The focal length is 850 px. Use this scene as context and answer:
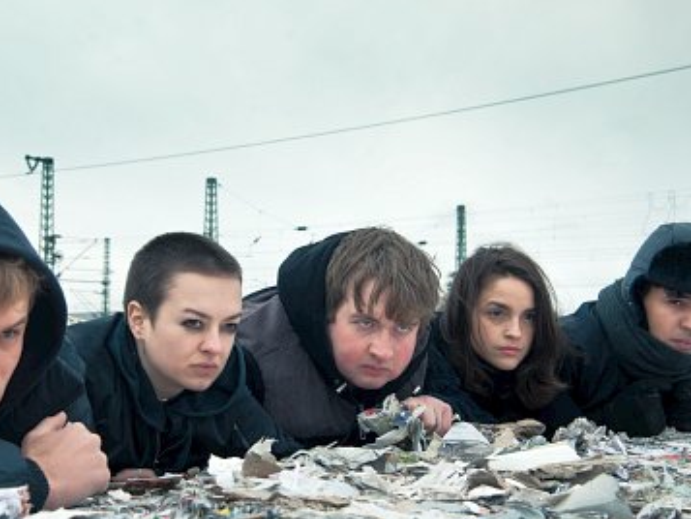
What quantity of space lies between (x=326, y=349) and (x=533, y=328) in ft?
4.84

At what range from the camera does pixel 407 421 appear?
4189mm

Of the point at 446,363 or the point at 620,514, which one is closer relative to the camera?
the point at 620,514

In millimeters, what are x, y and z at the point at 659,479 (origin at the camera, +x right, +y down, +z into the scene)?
(1219, 858, 3371)

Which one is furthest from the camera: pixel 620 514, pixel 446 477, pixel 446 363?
pixel 446 363

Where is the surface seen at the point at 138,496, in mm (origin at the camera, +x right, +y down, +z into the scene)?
(-738, 845, 2964)

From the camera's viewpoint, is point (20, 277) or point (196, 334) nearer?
point (20, 277)

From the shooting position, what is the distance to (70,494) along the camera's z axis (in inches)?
105

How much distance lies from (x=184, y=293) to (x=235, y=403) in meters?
0.62

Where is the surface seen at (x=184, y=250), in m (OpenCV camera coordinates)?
(-0.83, -0.04, 4.33)

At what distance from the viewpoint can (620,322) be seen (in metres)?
6.01

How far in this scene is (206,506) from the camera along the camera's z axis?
2408mm

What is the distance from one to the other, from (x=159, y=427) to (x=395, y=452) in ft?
3.66

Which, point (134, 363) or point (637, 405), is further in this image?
point (637, 405)

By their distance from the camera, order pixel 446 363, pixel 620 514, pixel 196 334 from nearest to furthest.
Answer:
1. pixel 620 514
2. pixel 196 334
3. pixel 446 363

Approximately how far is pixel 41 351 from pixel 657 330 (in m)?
4.40

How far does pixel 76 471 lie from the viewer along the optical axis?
2746 mm

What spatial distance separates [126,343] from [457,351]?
2.33 metres

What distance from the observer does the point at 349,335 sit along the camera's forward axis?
15.4 feet

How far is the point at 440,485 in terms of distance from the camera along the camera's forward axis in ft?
10.4

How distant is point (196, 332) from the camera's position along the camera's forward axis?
4047mm

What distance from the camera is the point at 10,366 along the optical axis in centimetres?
279

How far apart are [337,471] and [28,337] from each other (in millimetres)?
1303
